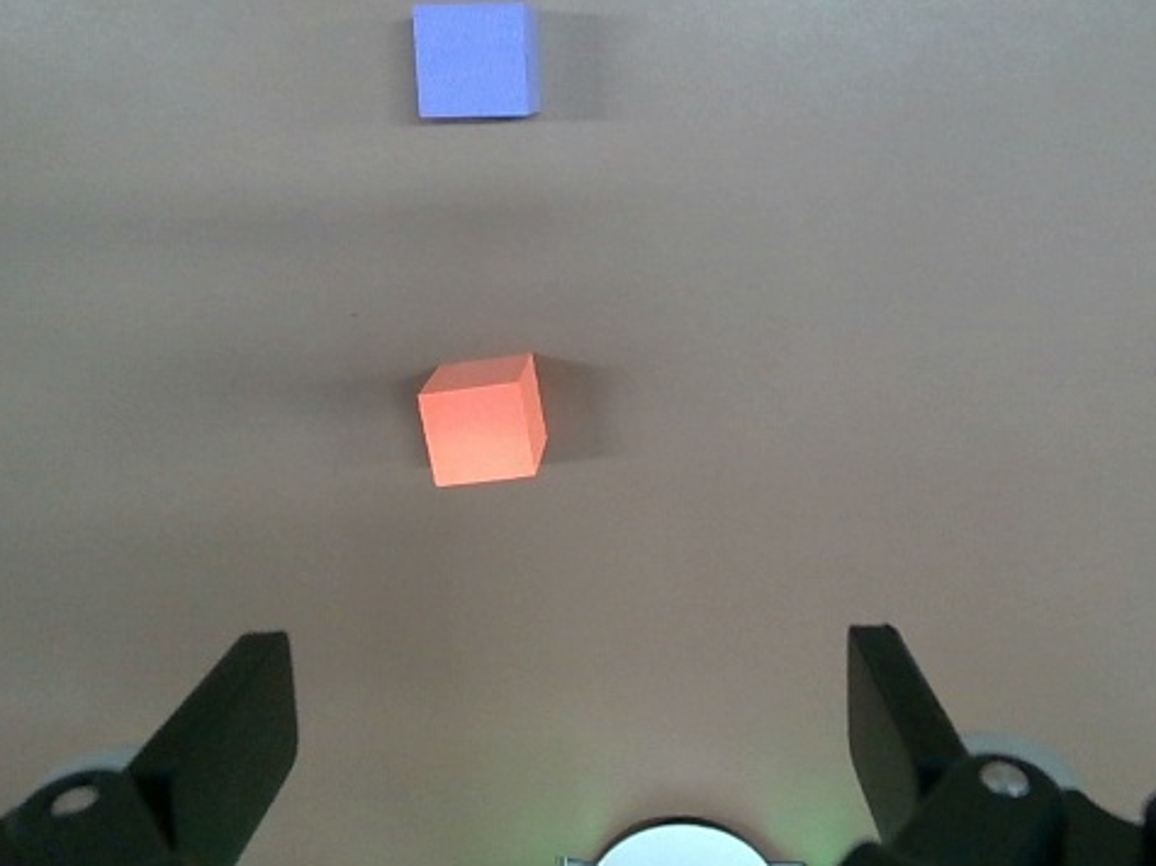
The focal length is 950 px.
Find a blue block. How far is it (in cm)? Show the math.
Position in the image: (478, 66)
Endpoints: (417, 60), (539, 60)
Size in the image = 539 - 417 = 122 px
Real size ~ 6.6 cm
Distance = focal length * real size / size in the image = 950 * 6.6 / 122 = 51.4 cm
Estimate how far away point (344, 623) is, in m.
0.665
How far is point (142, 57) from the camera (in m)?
0.569
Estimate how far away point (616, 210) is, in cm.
58.7
